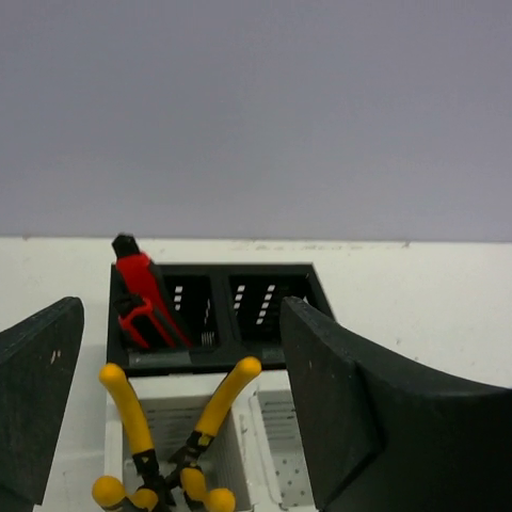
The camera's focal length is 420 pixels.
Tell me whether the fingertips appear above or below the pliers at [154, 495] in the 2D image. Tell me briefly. The fingertips appear above the pliers at [154, 495] in the 2D image.
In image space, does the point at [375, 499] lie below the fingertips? Yes.
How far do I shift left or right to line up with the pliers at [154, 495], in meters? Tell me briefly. The off-center distance of the pliers at [154, 495] from the gripper centerline is 0.02 m left.
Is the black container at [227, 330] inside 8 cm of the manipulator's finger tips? No.
